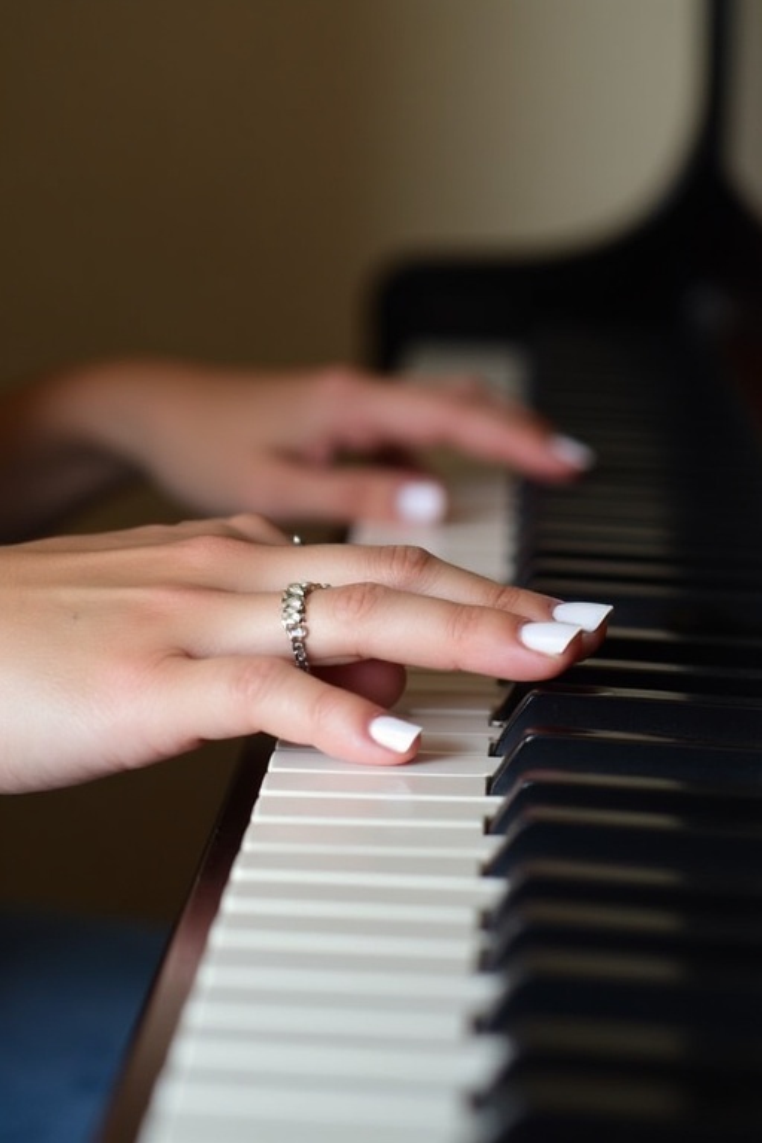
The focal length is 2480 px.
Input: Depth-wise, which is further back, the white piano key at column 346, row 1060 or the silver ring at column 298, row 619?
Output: The silver ring.
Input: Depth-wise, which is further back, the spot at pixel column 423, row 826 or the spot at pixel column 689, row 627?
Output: The spot at pixel column 689, row 627.
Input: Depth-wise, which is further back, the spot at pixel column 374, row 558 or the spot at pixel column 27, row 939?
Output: The spot at pixel column 27, row 939.
